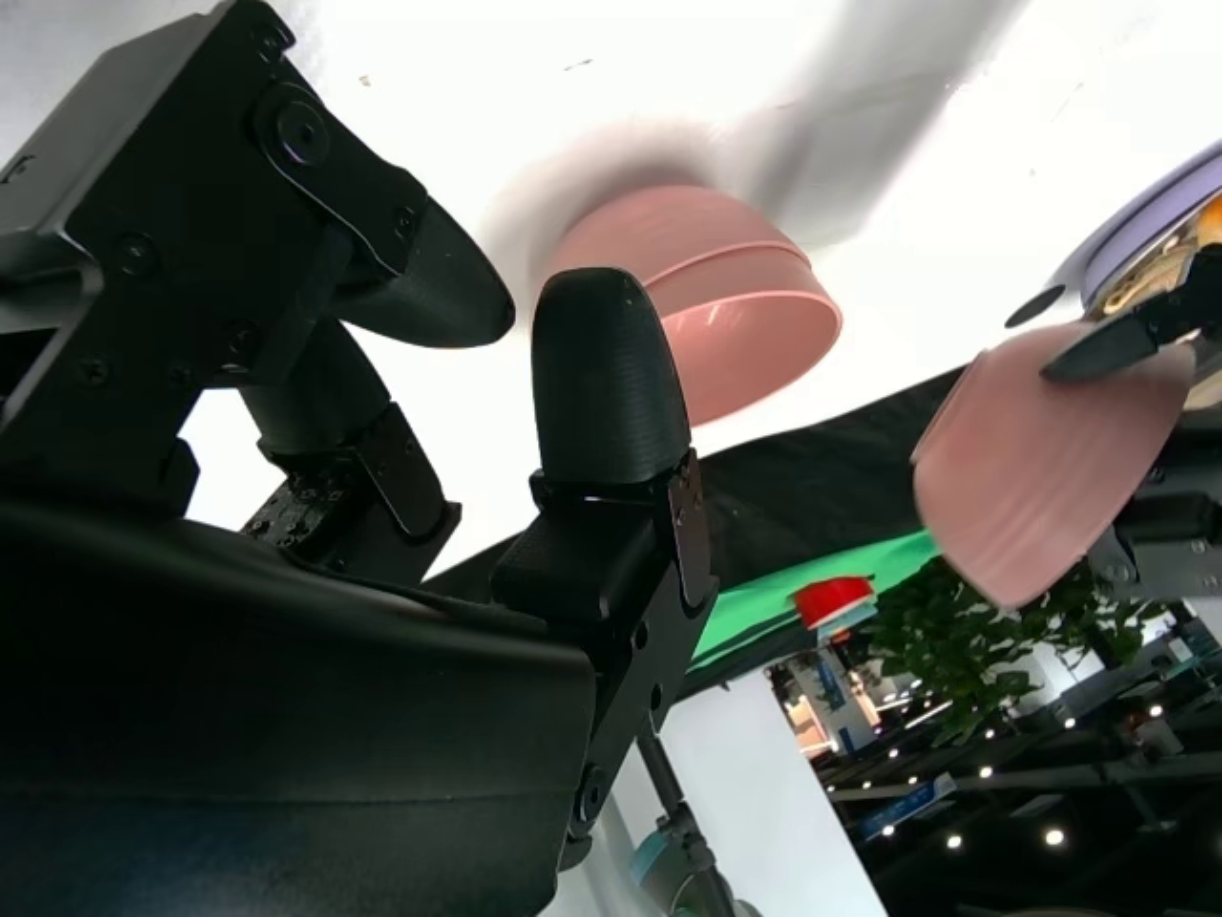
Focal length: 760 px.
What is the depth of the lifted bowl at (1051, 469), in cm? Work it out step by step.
Physical size ≈ 7.9 cm
Opposite edges: (955, 384), (1128, 499)
Size in the image = √((1128 − 955)² + (499 − 384)²) = 208 px
Distance = focal length × physical size ÷ size in the image = 760 × 7.9 ÷ 208 = 28.9 cm
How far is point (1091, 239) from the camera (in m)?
0.59
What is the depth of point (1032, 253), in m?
0.58
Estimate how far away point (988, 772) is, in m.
5.29
